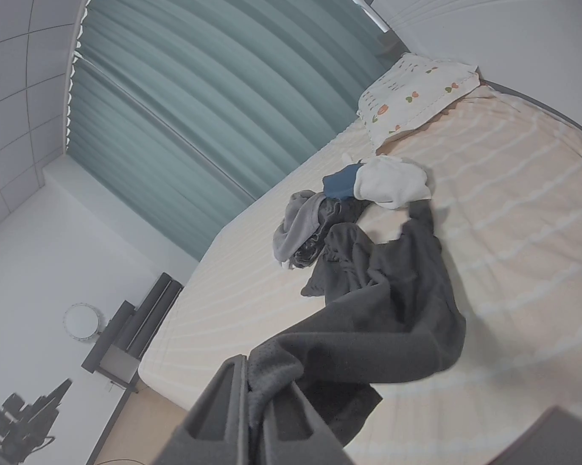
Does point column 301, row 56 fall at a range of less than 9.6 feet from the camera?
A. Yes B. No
A
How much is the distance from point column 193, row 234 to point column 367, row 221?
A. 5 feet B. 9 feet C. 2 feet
B
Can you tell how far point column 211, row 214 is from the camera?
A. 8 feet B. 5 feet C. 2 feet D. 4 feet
A
